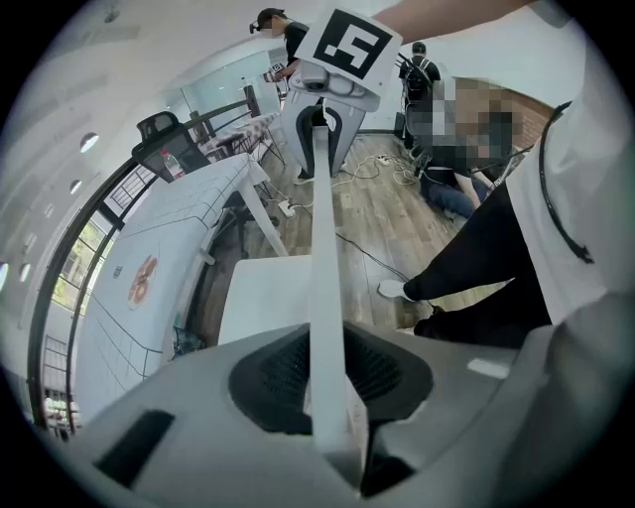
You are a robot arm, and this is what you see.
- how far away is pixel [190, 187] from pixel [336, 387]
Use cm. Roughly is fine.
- Roughly 69 cm.
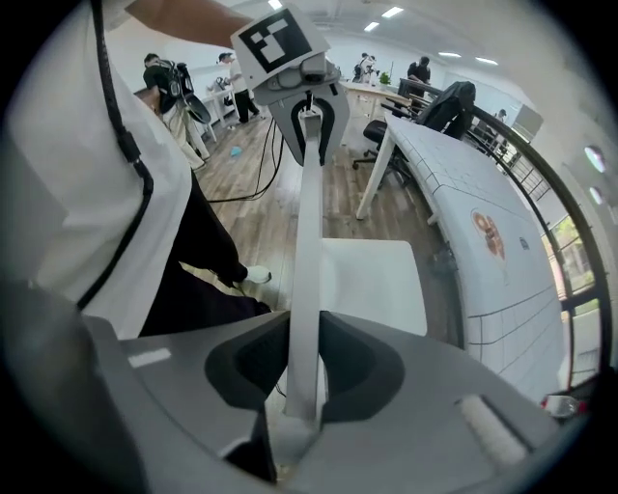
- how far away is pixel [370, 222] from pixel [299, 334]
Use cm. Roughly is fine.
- Roughly 119 cm.
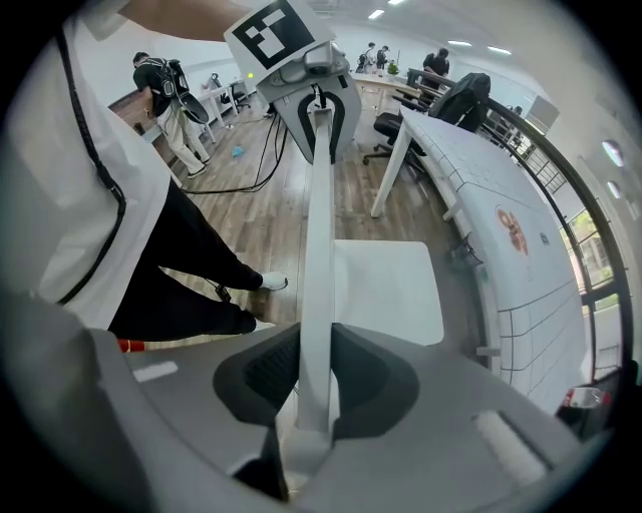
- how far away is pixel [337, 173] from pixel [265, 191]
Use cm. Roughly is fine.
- Roughly 71 cm.
